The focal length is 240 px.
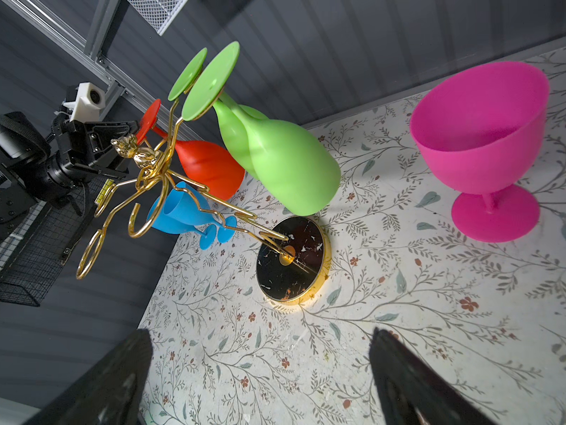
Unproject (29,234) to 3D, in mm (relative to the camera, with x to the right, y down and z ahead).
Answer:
(-643, 53, 543)

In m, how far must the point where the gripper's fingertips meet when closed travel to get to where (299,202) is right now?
0.19

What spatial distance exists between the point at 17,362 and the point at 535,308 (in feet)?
3.25

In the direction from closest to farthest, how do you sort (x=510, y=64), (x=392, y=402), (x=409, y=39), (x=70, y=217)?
(x=392, y=402), (x=510, y=64), (x=409, y=39), (x=70, y=217)

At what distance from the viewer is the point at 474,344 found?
0.878 feet

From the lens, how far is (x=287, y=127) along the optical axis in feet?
0.80

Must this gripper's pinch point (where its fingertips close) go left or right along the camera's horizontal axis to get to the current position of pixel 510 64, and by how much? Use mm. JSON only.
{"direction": "right", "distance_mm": 186}

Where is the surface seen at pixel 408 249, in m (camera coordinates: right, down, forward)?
(0.169, 0.047, 0.346)

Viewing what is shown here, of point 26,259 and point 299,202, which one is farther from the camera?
point 26,259

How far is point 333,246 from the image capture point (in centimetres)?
41.7

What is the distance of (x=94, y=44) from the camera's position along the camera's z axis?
0.58m

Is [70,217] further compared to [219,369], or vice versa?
[70,217]

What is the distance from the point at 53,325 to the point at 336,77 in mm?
925

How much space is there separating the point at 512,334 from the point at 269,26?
55.2 cm

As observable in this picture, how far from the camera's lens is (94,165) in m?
0.33

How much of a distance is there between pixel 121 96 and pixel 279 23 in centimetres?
57.6

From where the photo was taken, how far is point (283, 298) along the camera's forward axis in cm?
40.5

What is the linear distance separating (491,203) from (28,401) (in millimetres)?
1035

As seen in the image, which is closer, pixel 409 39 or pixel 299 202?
pixel 299 202

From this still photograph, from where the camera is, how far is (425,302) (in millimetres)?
307

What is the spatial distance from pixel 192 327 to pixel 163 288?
228mm

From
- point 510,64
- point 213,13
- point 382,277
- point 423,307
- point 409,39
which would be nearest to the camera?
point 510,64

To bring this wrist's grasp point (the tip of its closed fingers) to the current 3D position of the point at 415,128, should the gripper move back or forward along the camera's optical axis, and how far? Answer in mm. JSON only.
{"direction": "forward", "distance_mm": 136}

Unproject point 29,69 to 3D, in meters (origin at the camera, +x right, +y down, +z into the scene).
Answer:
(-0.663, -0.351, 0.551)

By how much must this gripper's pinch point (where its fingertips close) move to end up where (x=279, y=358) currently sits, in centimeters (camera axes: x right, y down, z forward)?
(0.2, 16.9, 29.1)

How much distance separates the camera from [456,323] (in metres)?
0.28

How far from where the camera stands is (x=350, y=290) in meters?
0.37
